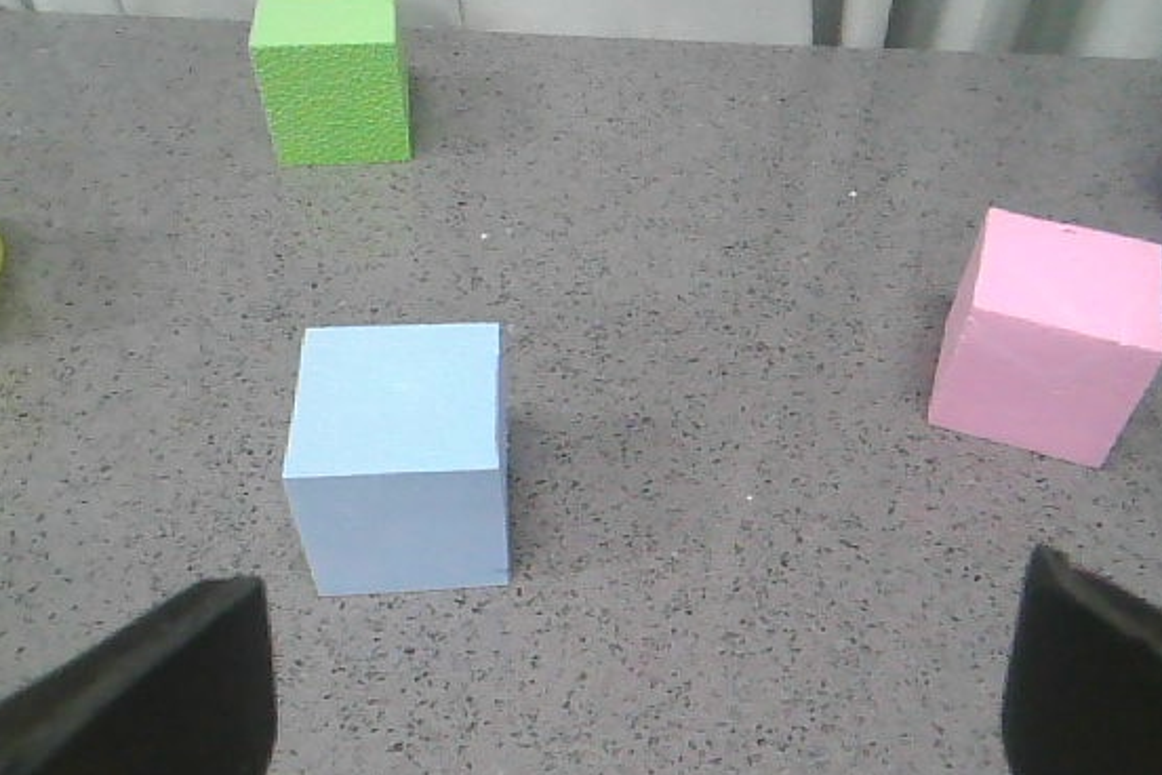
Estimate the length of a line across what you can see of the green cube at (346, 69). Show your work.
Physical span ≈ 6.3 cm
Endpoints: (257, 75), (404, 66)
Apparent span = √((404 − 257)² + (75 − 66)²) = 147 px
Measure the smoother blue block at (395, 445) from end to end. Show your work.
Physical span ≈ 8.3 cm
Endpoints: (392, 327), (399, 591)
Apparent span = √((399 − 392)² + (591 − 327)²) = 264 px
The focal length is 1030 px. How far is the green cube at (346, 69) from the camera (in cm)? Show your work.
Distance from the camera = focal length × physical span ÷ apparent span = 1030 × 6.3 ÷ 147 = 44.1 cm
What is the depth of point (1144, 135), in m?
0.534
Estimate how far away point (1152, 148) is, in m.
0.526
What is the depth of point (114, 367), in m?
0.394
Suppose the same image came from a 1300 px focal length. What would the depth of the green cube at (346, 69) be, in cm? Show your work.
Distance from the camera = focal length × physical span ÷ apparent span = 1300 × 6.3 ÷ 147 = 55.7 cm
